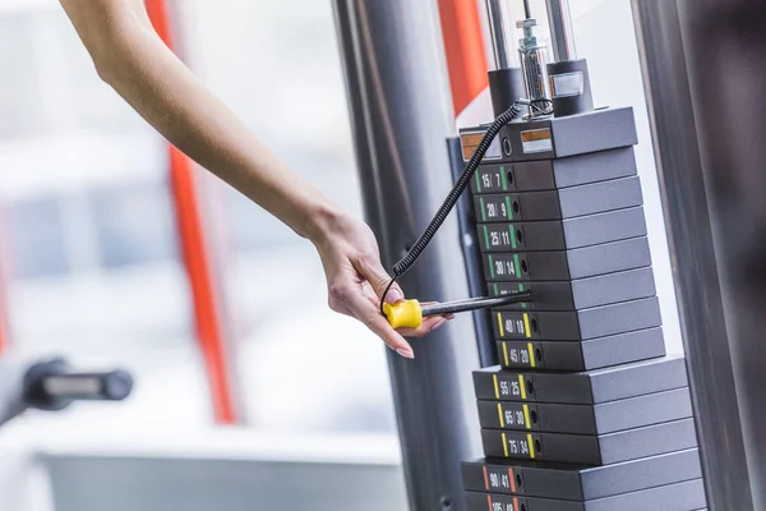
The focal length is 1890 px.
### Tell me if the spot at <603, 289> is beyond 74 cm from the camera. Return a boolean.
True

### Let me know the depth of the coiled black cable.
Its depth is about 176 cm.

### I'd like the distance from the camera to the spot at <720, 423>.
Its depth is about 159 cm.

